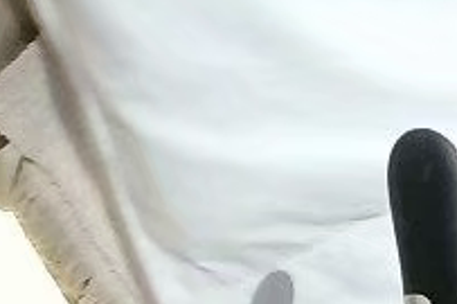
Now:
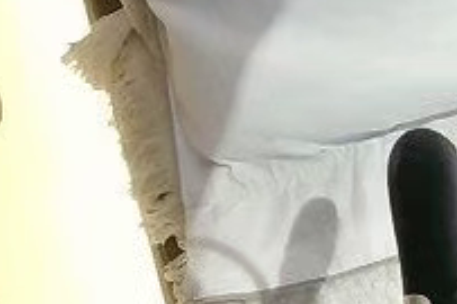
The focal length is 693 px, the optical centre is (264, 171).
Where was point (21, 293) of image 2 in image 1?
out of view
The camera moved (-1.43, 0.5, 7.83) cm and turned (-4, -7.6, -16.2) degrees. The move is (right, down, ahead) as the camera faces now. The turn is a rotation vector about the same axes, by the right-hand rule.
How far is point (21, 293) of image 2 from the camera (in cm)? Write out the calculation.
Same point in image 1: out of view, so can't triangulate
Estimated depth ≈ 52.9 cm
